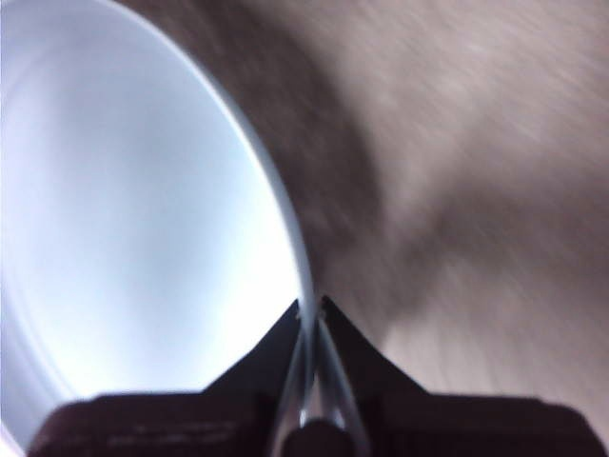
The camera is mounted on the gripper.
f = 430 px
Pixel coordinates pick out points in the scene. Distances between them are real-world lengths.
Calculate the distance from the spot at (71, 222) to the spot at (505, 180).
0.173 m.
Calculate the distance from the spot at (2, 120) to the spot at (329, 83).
0.146 m.
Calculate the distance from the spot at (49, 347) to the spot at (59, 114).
0.109 m.
